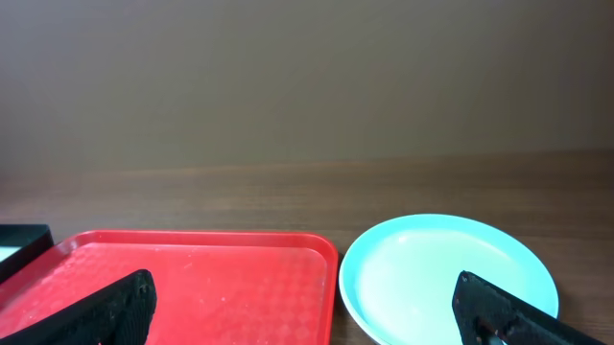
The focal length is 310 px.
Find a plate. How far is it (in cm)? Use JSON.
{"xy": [406, 259], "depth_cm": 34.8}
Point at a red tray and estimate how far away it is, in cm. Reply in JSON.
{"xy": [244, 282], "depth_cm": 35.1}
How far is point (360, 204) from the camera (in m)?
0.473
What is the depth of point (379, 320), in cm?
28.4
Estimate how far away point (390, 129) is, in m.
0.585
